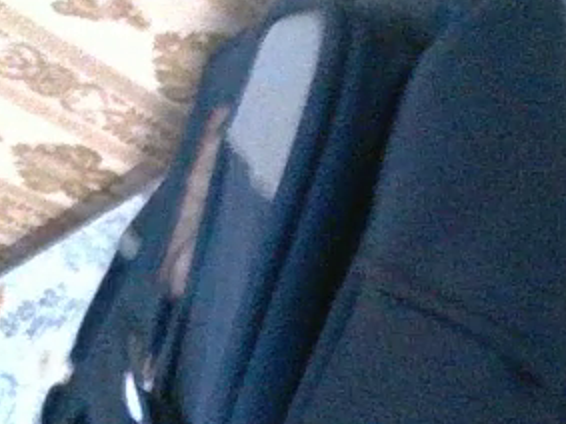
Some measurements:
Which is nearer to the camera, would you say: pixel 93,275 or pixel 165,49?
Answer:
pixel 165,49
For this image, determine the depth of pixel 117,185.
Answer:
53.2 cm
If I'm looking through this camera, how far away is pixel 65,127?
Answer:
48.3 cm
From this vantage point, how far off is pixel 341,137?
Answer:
12.6 cm
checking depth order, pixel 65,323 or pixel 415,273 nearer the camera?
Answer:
pixel 415,273
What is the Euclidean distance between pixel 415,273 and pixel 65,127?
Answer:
43.0 cm
